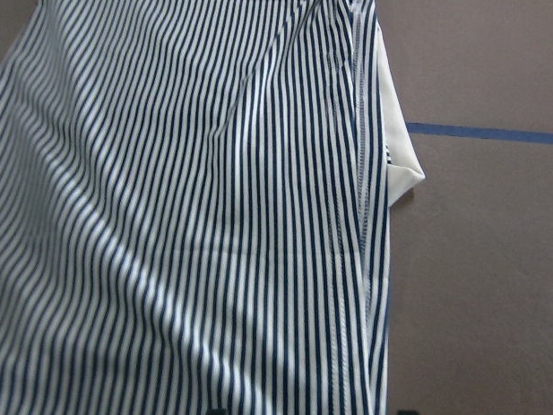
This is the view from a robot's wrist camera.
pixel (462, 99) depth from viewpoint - 33.5 cm
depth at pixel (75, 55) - 36.1 cm
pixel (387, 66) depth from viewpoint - 34.4 cm
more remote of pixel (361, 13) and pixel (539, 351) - Pixel (361, 13)
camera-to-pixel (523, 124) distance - 32.2 cm
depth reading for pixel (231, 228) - 28.1 cm
